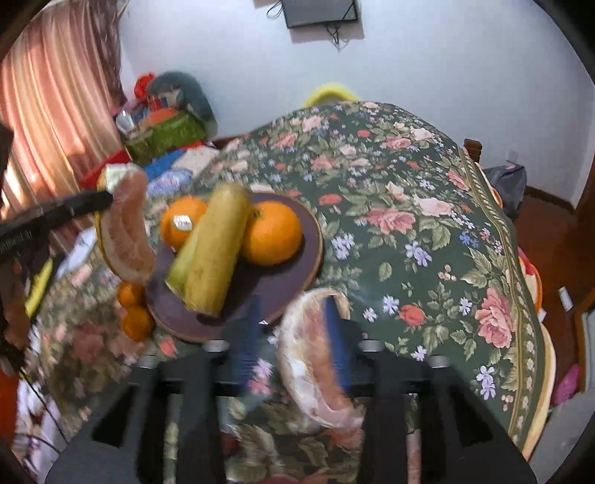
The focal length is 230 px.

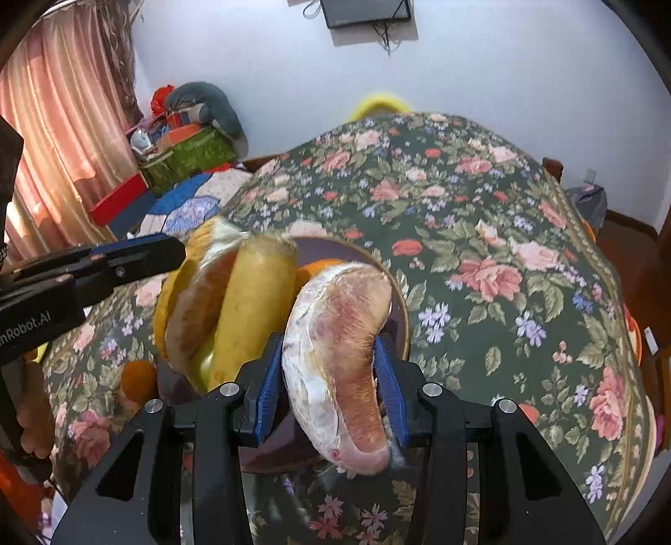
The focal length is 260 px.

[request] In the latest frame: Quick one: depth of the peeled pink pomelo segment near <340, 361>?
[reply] About 4.0 inches
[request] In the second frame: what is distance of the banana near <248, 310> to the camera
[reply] About 4.7 inches
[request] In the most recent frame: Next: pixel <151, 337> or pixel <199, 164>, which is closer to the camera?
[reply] Pixel <151, 337>
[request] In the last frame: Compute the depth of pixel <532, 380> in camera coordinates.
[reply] About 4.6 inches
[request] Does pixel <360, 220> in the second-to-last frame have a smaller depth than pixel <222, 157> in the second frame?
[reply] Yes
